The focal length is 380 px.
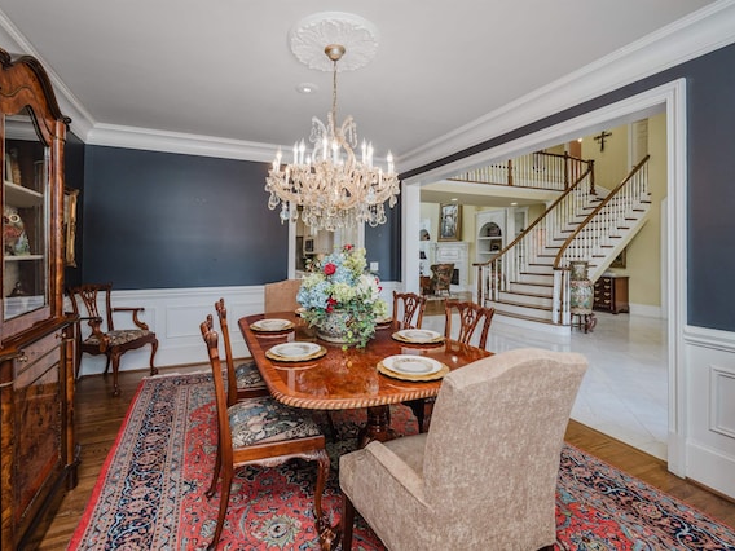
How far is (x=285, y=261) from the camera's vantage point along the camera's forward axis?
4810mm

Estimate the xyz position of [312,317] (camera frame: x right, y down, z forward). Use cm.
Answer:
(-32, 25, 219)

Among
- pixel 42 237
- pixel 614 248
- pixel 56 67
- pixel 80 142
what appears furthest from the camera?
pixel 614 248

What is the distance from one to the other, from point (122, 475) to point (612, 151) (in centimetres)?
1082

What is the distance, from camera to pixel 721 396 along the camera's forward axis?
2.08 meters

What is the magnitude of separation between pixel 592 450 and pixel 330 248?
5.14 meters

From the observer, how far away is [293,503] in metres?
1.89

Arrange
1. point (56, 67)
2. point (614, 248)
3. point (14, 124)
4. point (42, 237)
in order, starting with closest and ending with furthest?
point (14, 124), point (42, 237), point (56, 67), point (614, 248)

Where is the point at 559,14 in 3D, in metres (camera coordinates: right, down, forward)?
(1.07, -1.45, 2.10)

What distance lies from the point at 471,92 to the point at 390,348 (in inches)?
87.8

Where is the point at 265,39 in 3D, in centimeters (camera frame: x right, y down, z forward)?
(-63, -147, 234)

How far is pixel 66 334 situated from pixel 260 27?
2.06 metres

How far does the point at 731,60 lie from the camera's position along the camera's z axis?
204 cm

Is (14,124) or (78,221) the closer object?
(14,124)

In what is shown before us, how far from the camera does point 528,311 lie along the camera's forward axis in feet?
22.5

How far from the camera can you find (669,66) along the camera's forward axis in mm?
2287

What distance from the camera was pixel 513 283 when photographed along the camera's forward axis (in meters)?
7.75

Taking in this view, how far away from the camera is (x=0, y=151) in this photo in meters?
1.33

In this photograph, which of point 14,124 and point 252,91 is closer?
point 14,124

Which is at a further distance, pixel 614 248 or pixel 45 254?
pixel 614 248

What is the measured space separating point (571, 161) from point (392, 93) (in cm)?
786

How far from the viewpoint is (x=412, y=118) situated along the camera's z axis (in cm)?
364

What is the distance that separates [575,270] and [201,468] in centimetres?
674
